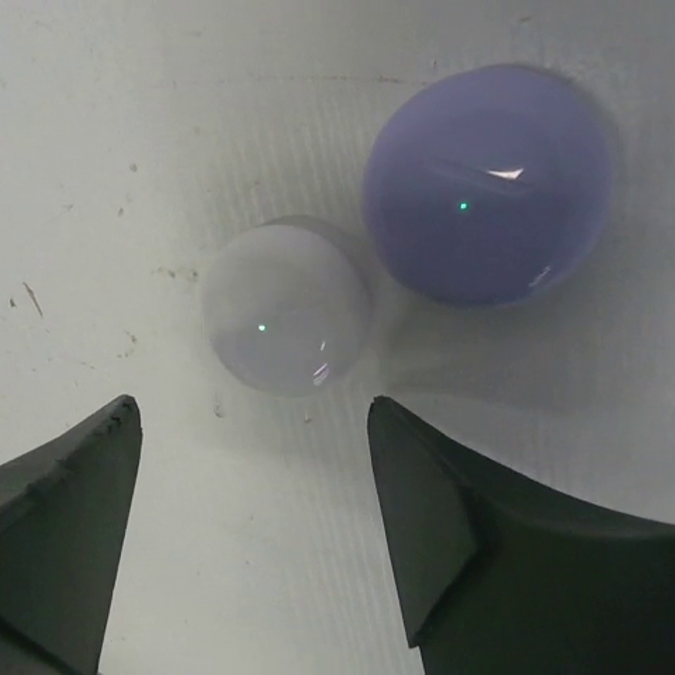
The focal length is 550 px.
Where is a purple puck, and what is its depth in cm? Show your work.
Position in the image: (488, 189)
Edges: (364, 185), (611, 185)
Apparent size = 611 - 364 = 247 px
Actual size: about 4.9 cm
Distance = focal length * actual size / apparent size = 550 * 4.9 / 247 = 10.9 cm
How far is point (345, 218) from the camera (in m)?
0.147
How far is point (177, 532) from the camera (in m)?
0.238
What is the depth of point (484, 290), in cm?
11.6
